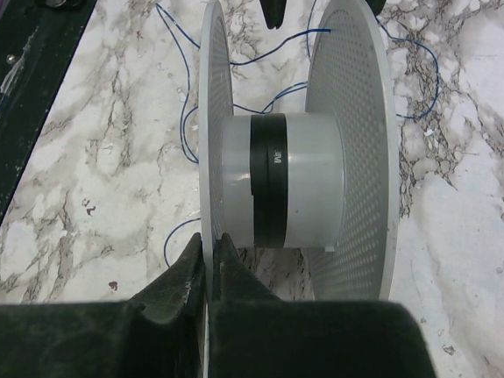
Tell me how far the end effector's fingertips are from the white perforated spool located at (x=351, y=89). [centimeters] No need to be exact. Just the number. 9
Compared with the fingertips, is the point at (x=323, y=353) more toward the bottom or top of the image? bottom
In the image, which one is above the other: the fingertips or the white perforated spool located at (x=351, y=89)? the white perforated spool located at (x=351, y=89)
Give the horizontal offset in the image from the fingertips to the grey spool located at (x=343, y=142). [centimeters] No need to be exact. 6 to the right
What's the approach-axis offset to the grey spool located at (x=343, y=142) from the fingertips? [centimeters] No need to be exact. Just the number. 5
